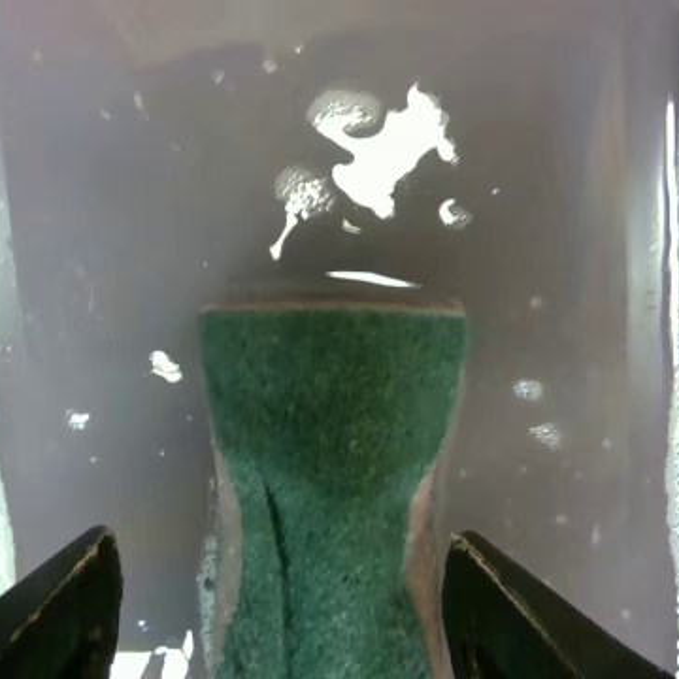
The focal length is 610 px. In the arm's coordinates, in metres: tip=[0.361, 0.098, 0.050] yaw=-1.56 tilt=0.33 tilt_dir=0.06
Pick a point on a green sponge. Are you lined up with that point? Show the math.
Green sponge: at (332, 376)
Spot straight below the gripper: (280, 514)
Error right in the picture ≈ 0.009 m
Error up in the picture ≈ 0.026 m
Picture right, in the arm's axes = (cos(yaw), sin(yaw)) = (cos(-1.56), sin(-1.56)) = (0.011, -1.000)
Picture up, in the arm's axes = (-sin(yaw), cos(yaw)) = (1.000, 0.011)
Move = error right · picture right + error up · picture up = 0.009 · (0.011, -1.000) + 0.026 · (1.000, 0.011) = (0.026, -0.009) m
Goal = tip + move = (0.361, 0.098) + (0.026, -0.009) = (0.387, 0.089) m
Length of the move = √(0.026² + (-0.009)²) = 0.028 m
Lined up (within 0.02 m)? 0.028 ≥ 0.02, so no
